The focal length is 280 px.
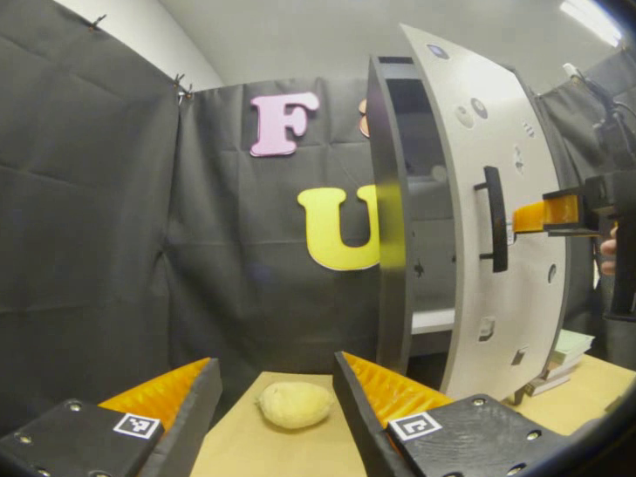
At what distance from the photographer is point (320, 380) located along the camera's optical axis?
90.1 centimetres

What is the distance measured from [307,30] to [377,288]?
2247 mm

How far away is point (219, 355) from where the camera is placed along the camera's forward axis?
92.2 cm

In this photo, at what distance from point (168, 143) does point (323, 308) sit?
0.926m

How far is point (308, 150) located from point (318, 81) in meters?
0.422

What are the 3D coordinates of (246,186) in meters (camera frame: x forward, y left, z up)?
(0.960, 0.254, 0.213)

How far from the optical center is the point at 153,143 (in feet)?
2.801

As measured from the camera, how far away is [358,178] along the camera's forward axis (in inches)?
38.55

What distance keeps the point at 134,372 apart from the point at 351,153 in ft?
3.830

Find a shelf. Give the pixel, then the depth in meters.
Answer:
[433, 321], 0.520 meters

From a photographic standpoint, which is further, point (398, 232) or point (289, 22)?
point (289, 22)

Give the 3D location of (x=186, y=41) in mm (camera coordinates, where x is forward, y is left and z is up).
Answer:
(1523, 994, 1808)

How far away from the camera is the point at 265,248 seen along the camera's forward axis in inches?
36.50

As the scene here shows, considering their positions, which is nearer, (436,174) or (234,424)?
(234,424)

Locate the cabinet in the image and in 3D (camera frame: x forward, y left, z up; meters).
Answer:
(396, 251), at (0.552, -0.160, -0.031)

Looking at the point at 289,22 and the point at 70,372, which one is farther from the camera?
the point at 289,22

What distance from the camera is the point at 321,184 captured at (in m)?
0.971

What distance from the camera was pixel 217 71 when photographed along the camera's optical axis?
7.017 ft

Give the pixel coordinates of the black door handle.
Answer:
[494,217]

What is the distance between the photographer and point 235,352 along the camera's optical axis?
0.926 m
